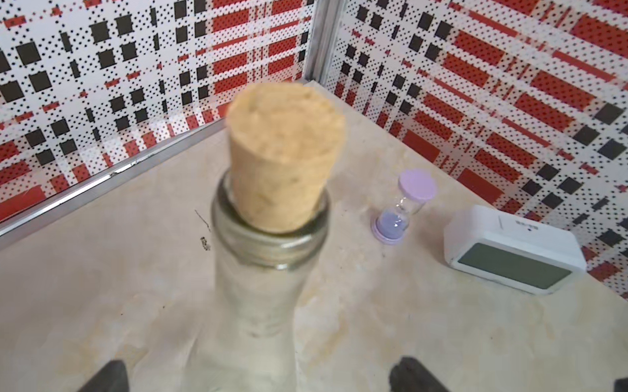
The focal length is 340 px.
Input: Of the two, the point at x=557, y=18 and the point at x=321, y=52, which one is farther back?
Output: the point at x=321, y=52
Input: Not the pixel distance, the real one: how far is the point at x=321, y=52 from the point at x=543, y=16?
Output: about 33.8 cm
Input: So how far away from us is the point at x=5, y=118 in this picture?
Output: about 32.9 cm
